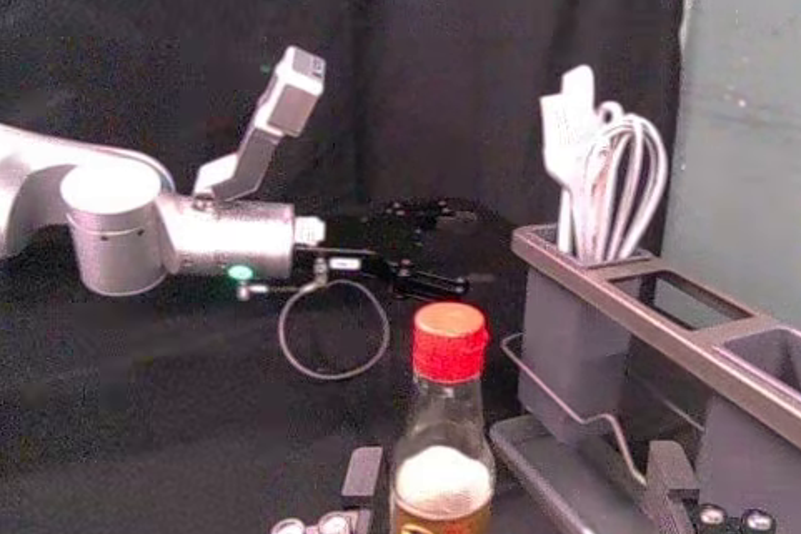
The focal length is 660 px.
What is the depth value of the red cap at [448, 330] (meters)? 0.26 m
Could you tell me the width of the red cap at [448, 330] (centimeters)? 3 cm
